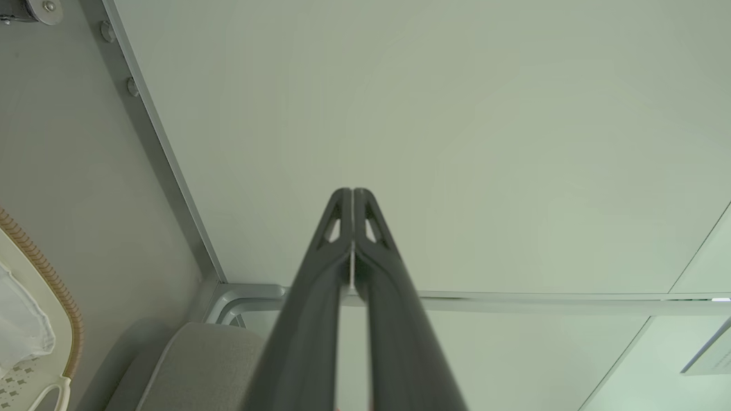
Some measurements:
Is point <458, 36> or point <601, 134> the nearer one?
Point <458, 36>
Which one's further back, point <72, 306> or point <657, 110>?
Point <657, 110>
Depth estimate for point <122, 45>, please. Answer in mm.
529 mm
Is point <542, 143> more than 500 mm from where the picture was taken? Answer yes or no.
Yes
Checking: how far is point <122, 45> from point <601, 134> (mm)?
837 mm
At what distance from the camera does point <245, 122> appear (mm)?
614 mm
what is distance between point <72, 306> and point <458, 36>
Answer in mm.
629 mm
